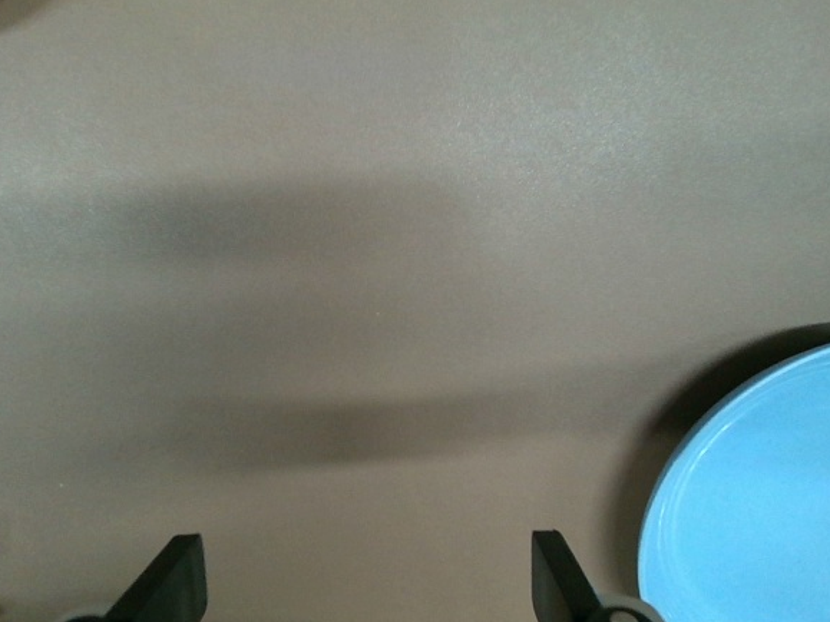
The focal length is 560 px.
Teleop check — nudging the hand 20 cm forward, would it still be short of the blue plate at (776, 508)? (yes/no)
No
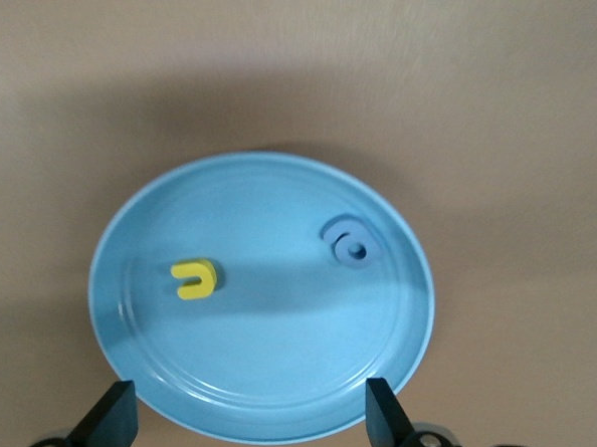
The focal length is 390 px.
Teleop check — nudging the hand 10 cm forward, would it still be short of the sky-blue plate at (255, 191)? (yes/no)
No
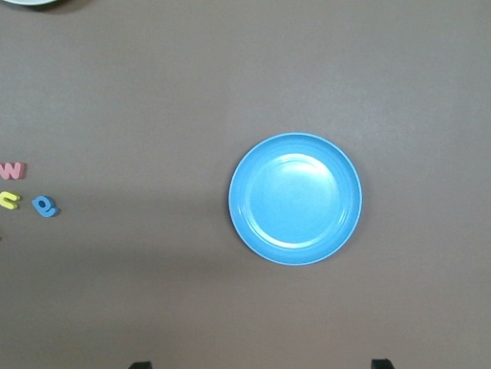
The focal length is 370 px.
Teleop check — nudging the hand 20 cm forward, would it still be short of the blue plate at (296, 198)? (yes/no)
Yes
